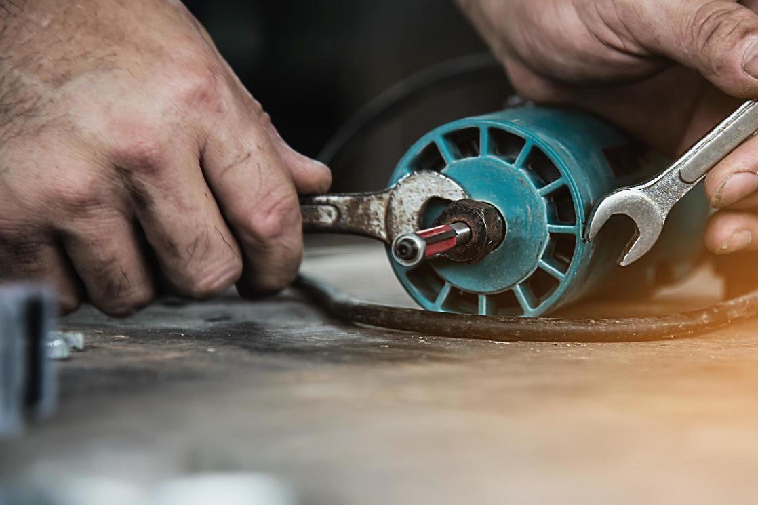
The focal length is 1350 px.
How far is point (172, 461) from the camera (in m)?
0.360
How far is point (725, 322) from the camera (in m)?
0.534
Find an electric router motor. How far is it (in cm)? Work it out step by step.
Position in the image: (542, 214)
Edge pixels: (390, 182), (704, 220)
Span in the image = √((704 − 390)² + (220 − 182)²) = 316 px
Physical span ≈ 12.5 cm
Depth = focal length × physical span ÷ span in the image = 1350 × 12.5 ÷ 316 = 53.4 cm
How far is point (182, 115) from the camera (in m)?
0.516
